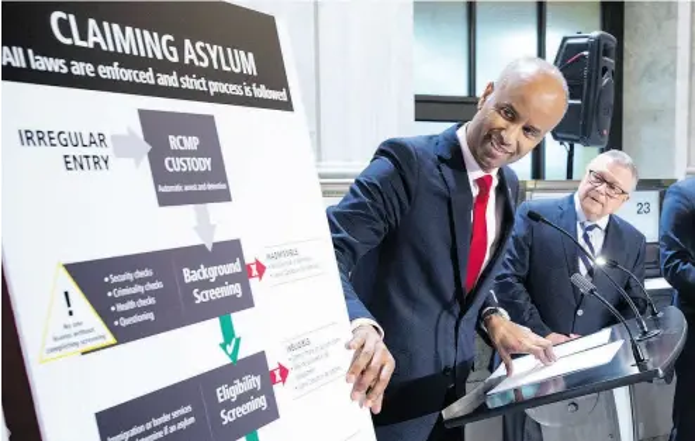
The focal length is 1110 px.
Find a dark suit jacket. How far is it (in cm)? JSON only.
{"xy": [415, 271], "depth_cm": 253.5}
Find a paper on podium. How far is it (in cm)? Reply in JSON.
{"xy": [563, 364], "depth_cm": 242.4}
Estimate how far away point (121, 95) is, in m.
1.81
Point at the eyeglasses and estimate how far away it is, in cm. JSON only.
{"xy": [609, 186], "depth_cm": 362.0}
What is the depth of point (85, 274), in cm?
171.0
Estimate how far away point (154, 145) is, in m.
1.84
